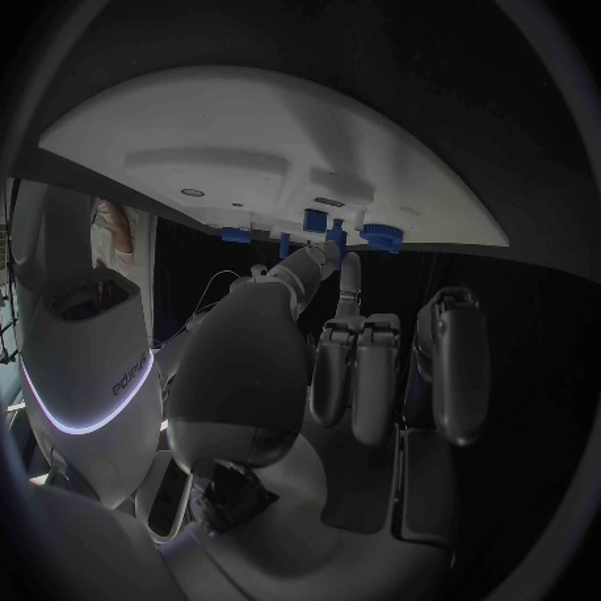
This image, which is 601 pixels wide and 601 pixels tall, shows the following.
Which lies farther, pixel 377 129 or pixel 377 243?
pixel 377 243

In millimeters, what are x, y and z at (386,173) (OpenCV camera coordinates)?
(52, -62, 90)

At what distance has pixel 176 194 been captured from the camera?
135 mm

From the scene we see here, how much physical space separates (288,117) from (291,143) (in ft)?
0.063

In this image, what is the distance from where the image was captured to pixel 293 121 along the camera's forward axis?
6.4cm

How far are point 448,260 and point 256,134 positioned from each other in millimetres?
928

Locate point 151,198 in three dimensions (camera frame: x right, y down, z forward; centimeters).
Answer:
(-20.3, -10.9, 17.6)

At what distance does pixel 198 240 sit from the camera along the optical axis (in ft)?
2.887

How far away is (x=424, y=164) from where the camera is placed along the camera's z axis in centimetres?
6.8

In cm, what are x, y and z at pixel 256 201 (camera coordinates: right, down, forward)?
(-4.2, -7.5, 15.5)

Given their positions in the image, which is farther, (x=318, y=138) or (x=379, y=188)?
(x=379, y=188)

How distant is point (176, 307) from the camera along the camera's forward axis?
946 mm

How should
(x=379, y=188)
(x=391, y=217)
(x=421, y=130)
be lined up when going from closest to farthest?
(x=421, y=130)
(x=379, y=188)
(x=391, y=217)

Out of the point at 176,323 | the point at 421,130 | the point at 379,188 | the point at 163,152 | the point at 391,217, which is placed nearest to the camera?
the point at 421,130

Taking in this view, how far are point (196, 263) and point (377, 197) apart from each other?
102.3cm

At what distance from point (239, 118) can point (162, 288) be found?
119.7cm

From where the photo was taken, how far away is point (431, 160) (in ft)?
0.220

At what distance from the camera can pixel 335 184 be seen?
0.359ft

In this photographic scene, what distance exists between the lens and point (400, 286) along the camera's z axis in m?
0.844

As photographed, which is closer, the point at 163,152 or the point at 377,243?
the point at 163,152

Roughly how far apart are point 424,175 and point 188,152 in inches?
5.58

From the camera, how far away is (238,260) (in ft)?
3.022

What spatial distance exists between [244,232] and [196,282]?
78.3 centimetres
